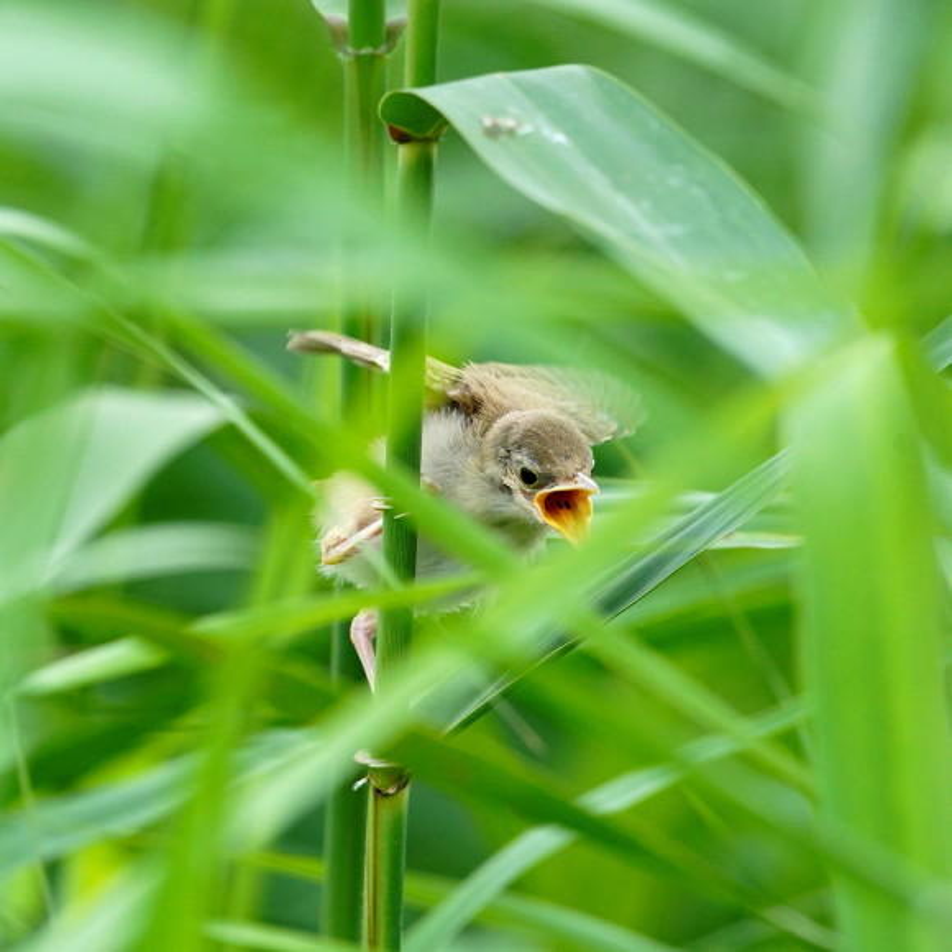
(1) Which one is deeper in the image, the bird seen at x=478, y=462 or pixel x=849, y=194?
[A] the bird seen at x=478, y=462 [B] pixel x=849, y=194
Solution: [B] pixel x=849, y=194
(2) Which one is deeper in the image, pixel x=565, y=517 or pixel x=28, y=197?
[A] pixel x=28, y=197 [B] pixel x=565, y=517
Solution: [A] pixel x=28, y=197
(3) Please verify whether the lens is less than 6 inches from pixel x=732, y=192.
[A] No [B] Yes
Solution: [A] No
